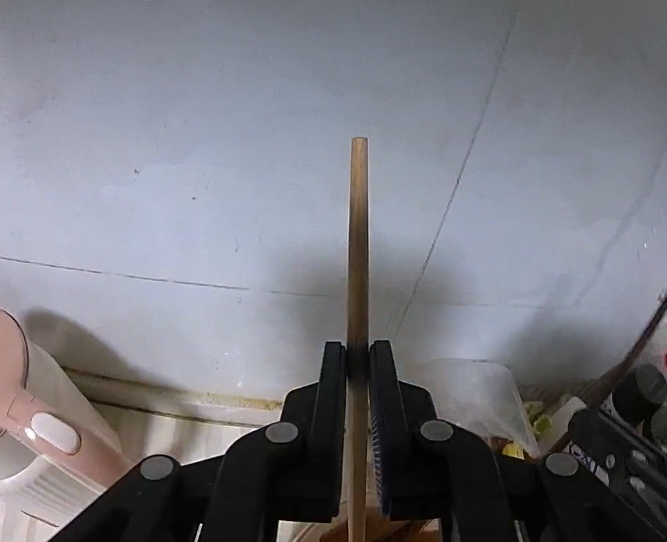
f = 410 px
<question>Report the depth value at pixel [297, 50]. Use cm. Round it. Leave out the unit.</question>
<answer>16</answer>
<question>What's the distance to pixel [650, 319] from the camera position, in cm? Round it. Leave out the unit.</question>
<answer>33</answer>
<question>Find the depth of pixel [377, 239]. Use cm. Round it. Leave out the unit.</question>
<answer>25</answer>
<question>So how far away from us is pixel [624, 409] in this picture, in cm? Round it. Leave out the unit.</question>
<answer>34</answer>
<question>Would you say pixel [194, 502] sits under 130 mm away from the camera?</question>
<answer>Yes</answer>
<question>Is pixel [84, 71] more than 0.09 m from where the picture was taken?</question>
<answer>Yes</answer>
